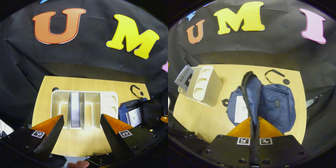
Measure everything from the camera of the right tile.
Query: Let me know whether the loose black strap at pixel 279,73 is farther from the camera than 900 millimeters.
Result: No
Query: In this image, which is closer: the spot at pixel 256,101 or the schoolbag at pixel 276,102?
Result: spot at pixel 256,101
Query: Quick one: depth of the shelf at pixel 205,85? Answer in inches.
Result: 14.4
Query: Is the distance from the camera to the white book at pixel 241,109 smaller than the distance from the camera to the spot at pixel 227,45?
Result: Yes
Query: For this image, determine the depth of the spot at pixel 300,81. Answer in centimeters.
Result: 51.9
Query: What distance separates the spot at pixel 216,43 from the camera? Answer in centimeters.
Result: 49.8
